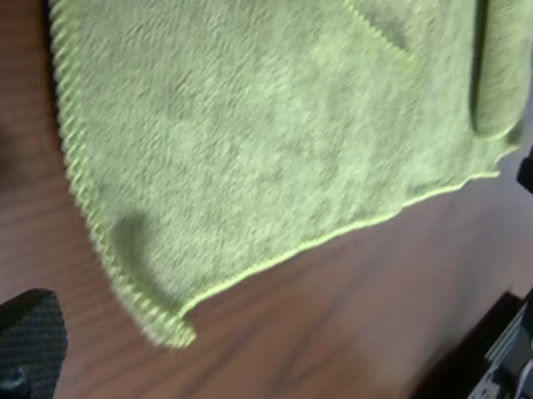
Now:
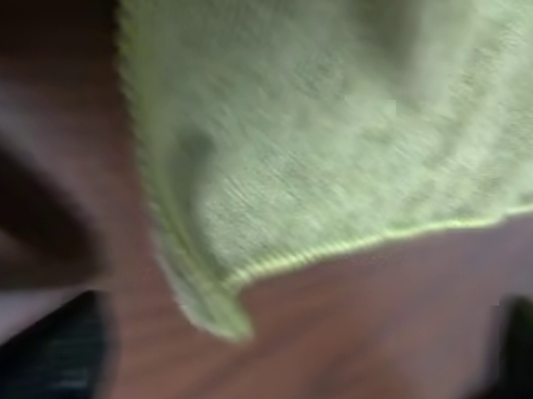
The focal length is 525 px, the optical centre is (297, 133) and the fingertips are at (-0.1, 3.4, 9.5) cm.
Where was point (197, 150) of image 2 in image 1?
[135, 223]
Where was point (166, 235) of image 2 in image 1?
[126, 286]
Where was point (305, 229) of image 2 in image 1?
[233, 258]
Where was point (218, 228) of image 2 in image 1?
[166, 274]
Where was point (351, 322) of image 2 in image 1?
[294, 321]
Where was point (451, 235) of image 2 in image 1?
[359, 234]
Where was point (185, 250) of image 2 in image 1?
[142, 293]
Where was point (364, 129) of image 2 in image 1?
[259, 175]
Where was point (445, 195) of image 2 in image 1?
[342, 205]
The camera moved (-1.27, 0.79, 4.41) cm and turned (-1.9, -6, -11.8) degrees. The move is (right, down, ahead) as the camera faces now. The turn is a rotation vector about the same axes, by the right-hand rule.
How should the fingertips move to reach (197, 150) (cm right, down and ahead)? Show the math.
Same point in image 1: (135, 223)
Lens distortion: small
With the camera's turn undone = (135, 223) rotated by (1.9, 6, 11.8) degrees = (181, 175)
Shift in y = 175 - 150 = 25 px
Pixels from centre = 175 - 133 = 42 px
Depth = (focal length * move down - pixels from centre * move ahead) / shift = (525 * 0.79 - 42 * 4.41) / 25 = (414.75 - 185.22) / 25 = 229.53 / 25 = 9.2 cm
Right of the camera = (x - centre x) * depth / focal length = (197 - 297) * 9.2 / 525 = -1.8 cm
Down from the camera = (y - centre y) * depth / focal length = (150 - 133) * 9.2 / 525 = 0.3 cm
From the fingertips = (right, down, depth) - fingertips = (-1.8, 0.3, 9.2) - (-0.1, 3.4, 9.5) = (-1.7, -3.1, -0.3) cm
Between the fingers? no
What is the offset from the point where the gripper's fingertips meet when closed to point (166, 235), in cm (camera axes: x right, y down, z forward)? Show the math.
Same point in image 1: (126, 286)
Lens distortion: small
With the camera's turn undone = (126, 286) rotated by (1.9, 6, 11.8) degrees = (161, 232)
Shift in x = 161 - 166 = -5 px, too small to triangulate
Depth ≈ 9.2 cm
Right of the camera = (x - centre x) * depth / focal length = (166 - 297) * 9.2 / 525 = -2.3 cm
Down from the camera = (y - centre y) * depth / focal length = (235 - 133) * 9.2 / 525 = 1.8 cm
From the fingertips = (right, down, depth) - fingertips = (-2.3, 1.8, 9.2) - (-0.1, 3.4, 9.5) = (-2.2, -1.6, -0.3) cm
Between the fingers? maybe
